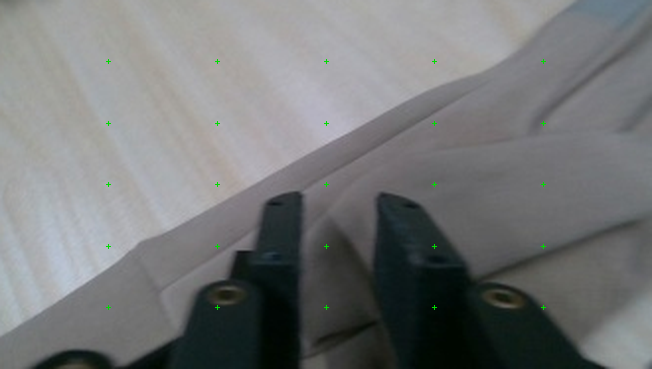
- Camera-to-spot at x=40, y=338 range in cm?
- roughly 10.0 cm
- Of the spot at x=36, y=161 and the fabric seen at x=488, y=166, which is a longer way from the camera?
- the spot at x=36, y=161
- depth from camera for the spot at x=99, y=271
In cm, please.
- roughly 12.6 cm
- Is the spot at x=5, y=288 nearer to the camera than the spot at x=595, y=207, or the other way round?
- the spot at x=595, y=207
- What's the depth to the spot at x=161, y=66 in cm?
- roughly 15.9 cm
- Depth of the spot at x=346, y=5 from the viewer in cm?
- roughly 17.0 cm
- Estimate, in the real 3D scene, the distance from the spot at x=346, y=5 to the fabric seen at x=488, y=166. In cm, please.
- roughly 10.0 cm
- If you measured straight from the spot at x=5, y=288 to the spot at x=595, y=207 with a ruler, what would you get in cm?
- roughly 16.1 cm
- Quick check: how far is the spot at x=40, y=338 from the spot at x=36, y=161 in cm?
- roughly 7.0 cm
